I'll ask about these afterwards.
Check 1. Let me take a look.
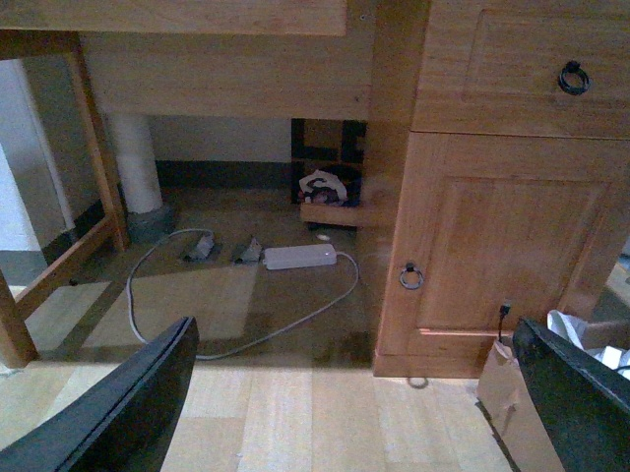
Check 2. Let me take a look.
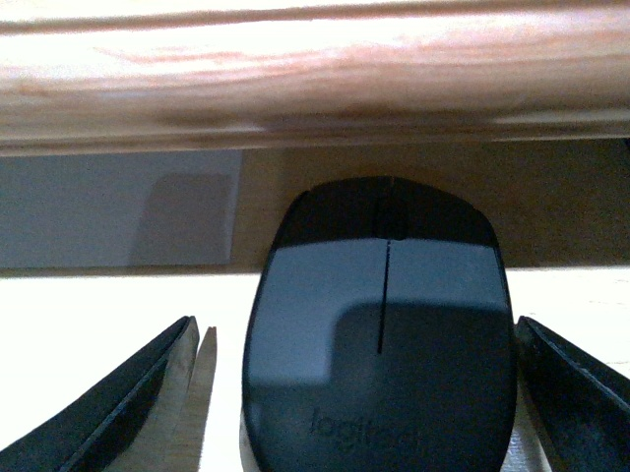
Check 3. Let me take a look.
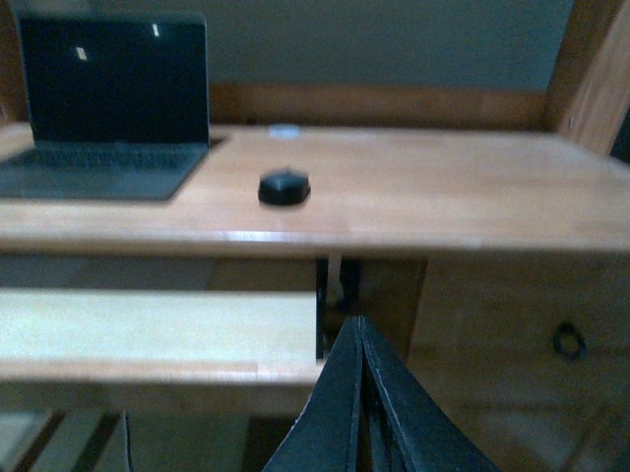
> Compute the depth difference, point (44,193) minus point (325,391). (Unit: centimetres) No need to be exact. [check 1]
Roughly 22 centimeters.
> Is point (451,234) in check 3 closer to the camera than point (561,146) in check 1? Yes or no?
Yes.
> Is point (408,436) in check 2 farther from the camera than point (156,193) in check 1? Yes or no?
No.
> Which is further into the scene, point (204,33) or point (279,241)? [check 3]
Point (204,33).
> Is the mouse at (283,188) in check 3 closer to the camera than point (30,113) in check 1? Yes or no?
Yes.
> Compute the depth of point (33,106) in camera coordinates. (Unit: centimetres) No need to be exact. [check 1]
Roughly 95 centimeters.
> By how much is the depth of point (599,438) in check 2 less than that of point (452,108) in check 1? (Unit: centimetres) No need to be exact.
47 centimeters.
